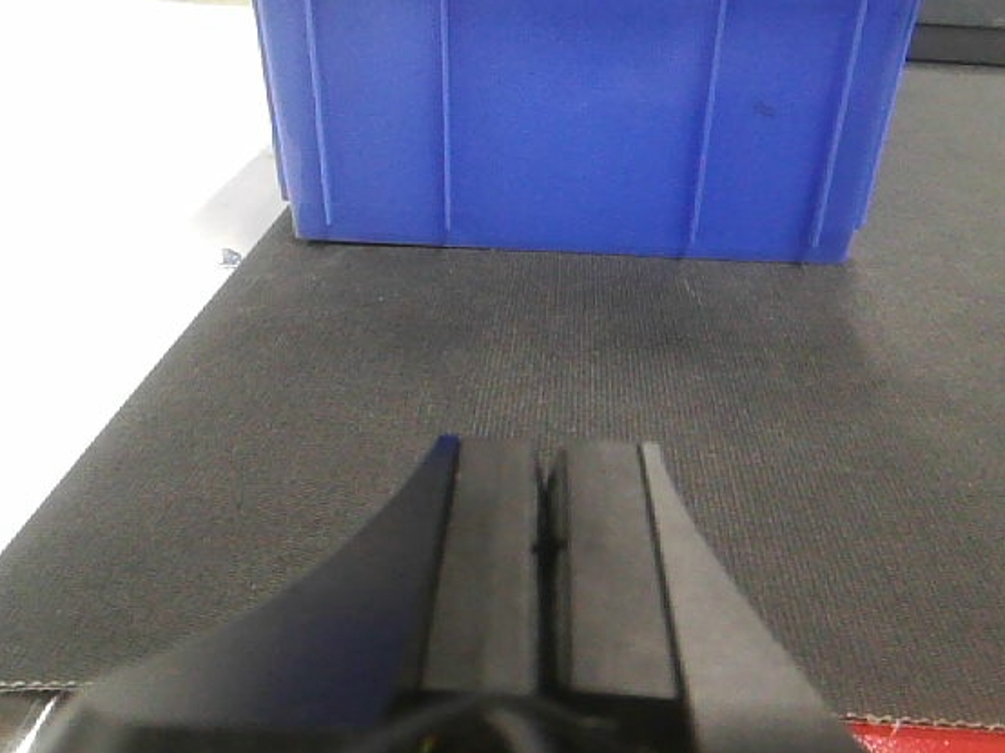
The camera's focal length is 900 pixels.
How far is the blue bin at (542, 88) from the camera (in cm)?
45.3
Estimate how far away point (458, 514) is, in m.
0.097
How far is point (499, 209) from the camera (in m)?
0.491
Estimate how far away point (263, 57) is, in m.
0.453
